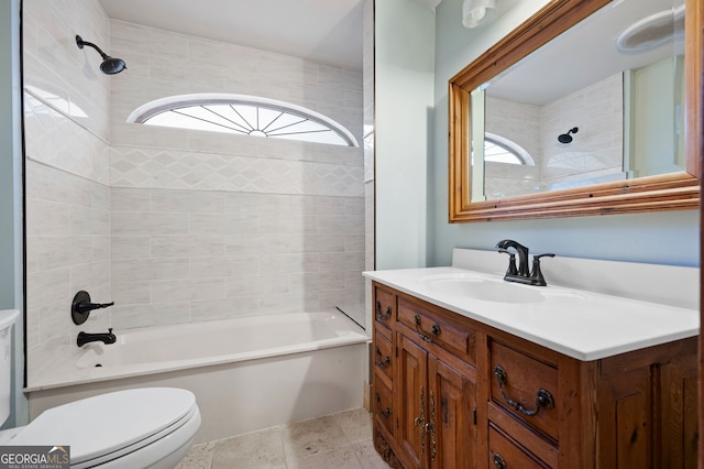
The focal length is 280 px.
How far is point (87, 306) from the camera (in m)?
1.586
